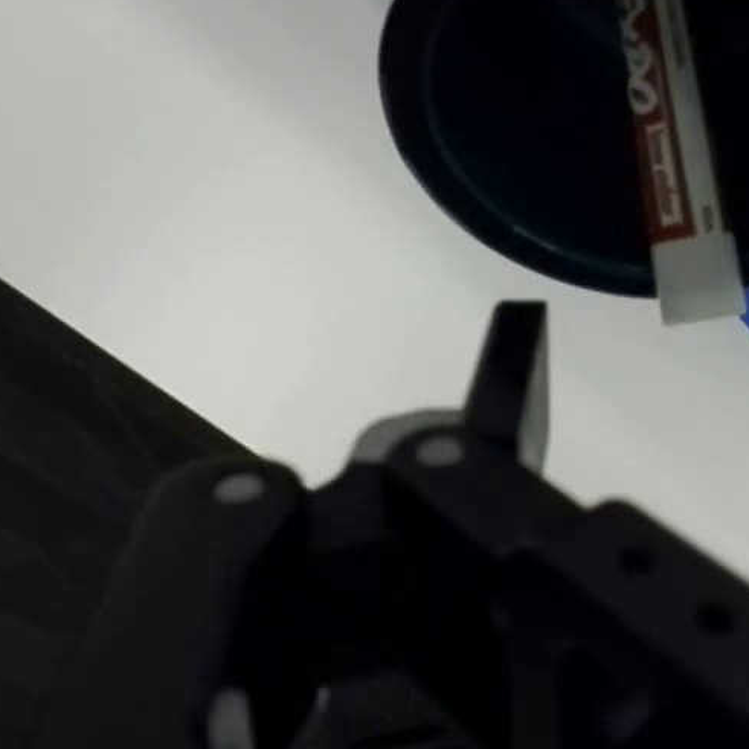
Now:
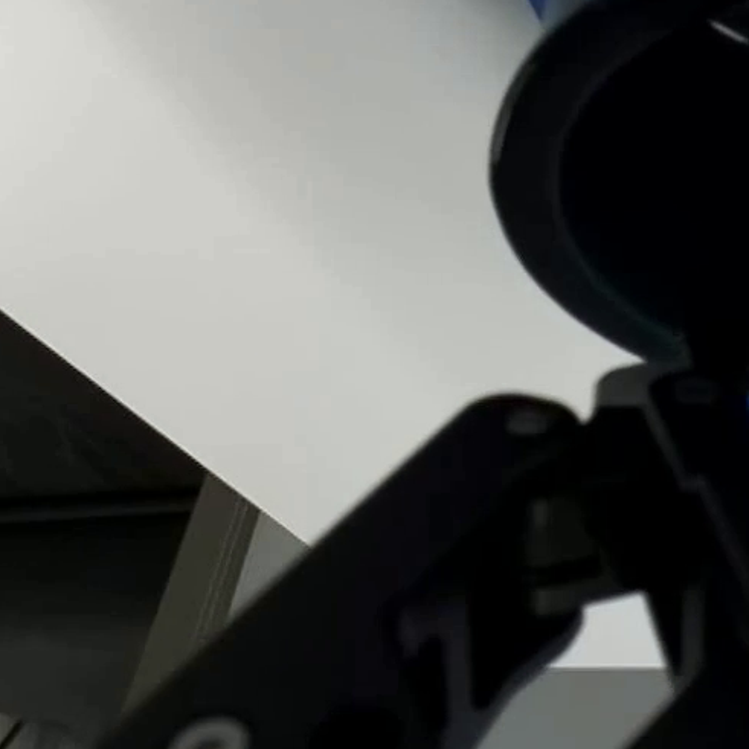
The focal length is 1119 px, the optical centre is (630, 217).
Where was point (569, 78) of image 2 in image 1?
[405, 60]
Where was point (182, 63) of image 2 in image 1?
[300, 192]
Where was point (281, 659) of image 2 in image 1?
on the gripper
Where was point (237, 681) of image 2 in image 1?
on the gripper
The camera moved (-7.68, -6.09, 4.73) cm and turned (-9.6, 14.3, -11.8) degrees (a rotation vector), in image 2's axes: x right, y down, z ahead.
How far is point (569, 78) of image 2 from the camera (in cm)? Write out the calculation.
Same point in image 1: (405, 60)
Lens distortion: small
With the camera's turn undone = (405, 60) rotated by (9.6, -14.3, 11.8) degrees = (140, -240)
Disparity in x = 140 - 569 = -429 px
Pixels from centre = 140 - 630 = -490 px
Depth = (focal length * move right - pixels from centre * move ahead) / disparity = (1119 * (-7.68) - (-490) * 4.73) / (-429) = (-8593.92 - (-2317.7)) / (-429) = -6276.22 / (-429) = 14.6 cm
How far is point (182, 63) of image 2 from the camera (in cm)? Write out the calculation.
Same point in image 1: (300, 192)
Lens distortion: small
With the camera's turn undone = (300, 192) rotated by (9.6, -14.3, 11.8) degrees = (-11, -121)
Disparity in x = -11 - 182 = -193 px
Pixels from centre = -11 - 630 = -641 px
Depth = (focal length * move right - pixels from centre * move ahead) / disparity = (1119 * (-7.68) - (-641) * 4.73) / (-193) = (-8593.92 - (-3031.93)) / (-193) = -5561.99 / (-193) = 28.8 cm
